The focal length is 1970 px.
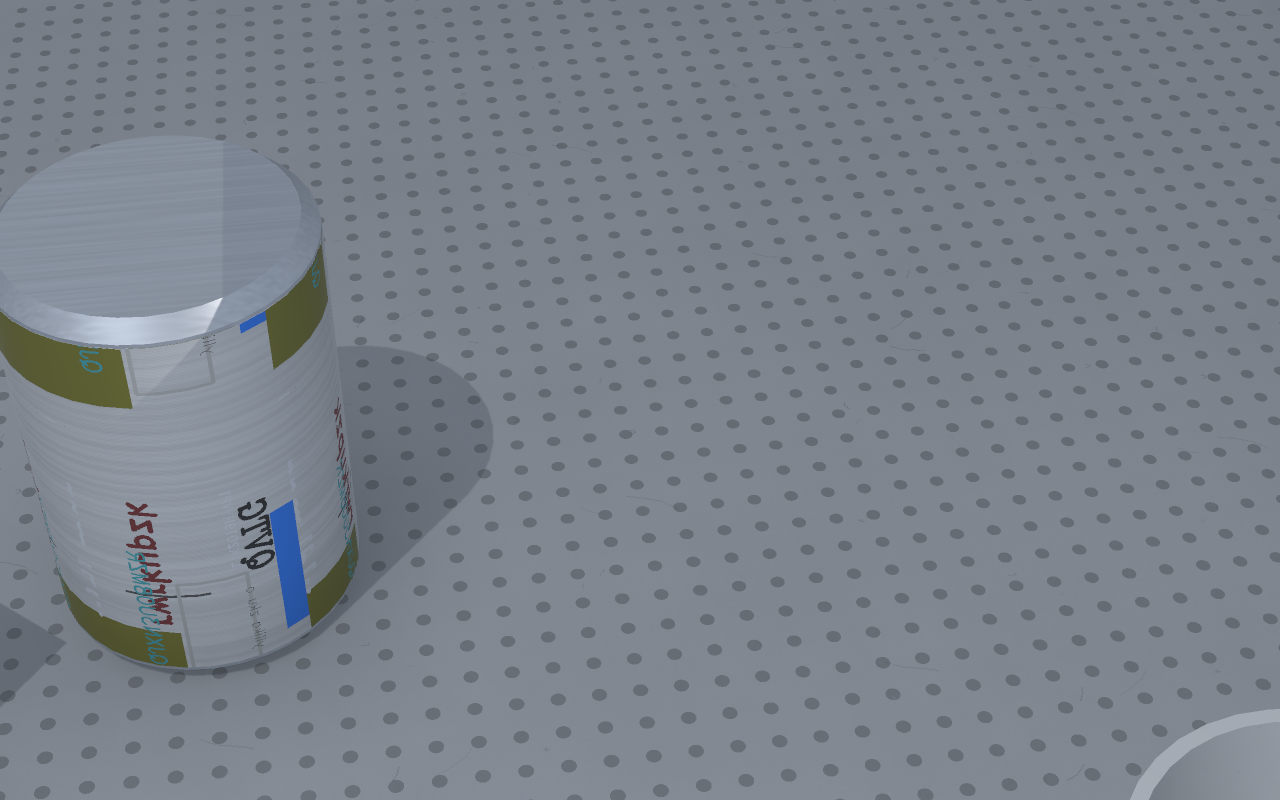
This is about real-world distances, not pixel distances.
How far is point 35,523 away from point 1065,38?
0.393 metres

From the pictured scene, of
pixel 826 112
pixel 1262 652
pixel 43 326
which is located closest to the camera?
pixel 43 326

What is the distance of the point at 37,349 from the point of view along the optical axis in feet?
1.352

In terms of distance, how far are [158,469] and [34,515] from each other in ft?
0.342

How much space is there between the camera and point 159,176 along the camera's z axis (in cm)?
44.2

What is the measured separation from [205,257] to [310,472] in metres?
0.060

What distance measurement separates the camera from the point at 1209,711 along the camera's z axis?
0.473 m

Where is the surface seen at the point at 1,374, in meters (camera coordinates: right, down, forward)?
(-0.180, -0.007, 0.558)

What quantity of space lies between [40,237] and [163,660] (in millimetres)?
109

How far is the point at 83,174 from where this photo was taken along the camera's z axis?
1.451ft

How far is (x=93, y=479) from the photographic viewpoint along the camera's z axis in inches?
17.06

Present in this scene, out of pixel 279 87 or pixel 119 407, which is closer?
pixel 119 407

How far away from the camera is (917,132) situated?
0.654 metres

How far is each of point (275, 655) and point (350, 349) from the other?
115 mm

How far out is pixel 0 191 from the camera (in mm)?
622

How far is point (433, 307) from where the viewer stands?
0.582 m

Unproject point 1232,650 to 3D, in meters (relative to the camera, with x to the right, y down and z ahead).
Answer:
(0.146, 0.062, 0.487)

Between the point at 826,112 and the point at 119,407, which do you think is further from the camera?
the point at 826,112

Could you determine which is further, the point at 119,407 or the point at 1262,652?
the point at 1262,652

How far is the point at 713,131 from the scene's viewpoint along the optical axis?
65.3 cm

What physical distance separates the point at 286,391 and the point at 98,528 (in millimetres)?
55

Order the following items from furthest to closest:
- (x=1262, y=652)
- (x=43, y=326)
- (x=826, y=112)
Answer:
(x=826, y=112), (x=1262, y=652), (x=43, y=326)

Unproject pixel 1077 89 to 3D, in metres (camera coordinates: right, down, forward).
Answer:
(0.150, -0.106, 0.674)
